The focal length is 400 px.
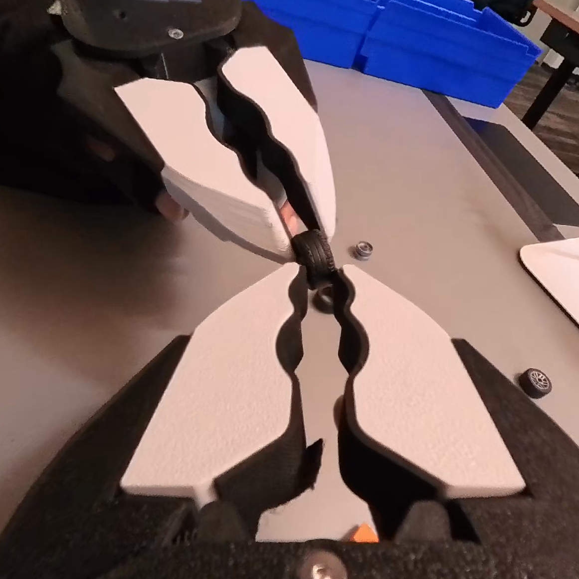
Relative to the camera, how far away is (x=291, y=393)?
8.0cm

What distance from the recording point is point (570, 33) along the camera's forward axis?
70.44 inches

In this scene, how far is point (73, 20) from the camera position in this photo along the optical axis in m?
0.165

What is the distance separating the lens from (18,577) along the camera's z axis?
56 mm

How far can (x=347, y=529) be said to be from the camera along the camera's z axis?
0.632ft

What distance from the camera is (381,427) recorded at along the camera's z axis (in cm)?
7.1

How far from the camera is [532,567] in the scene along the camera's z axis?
50 millimetres

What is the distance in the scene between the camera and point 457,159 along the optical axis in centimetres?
50.8

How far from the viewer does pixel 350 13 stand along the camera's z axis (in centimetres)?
54.6
